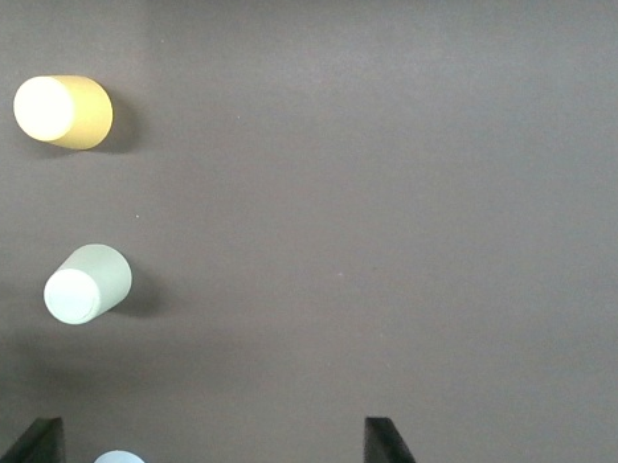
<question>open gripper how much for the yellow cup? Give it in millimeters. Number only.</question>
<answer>64</answer>
